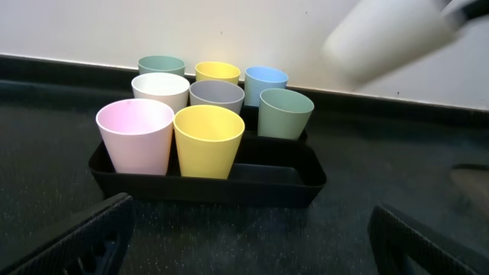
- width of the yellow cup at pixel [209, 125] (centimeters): 6.4
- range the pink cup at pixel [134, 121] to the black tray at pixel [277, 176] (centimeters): 19.1
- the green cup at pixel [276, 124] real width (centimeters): 6.9
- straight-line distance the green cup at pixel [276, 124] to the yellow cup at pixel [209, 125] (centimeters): 9.2
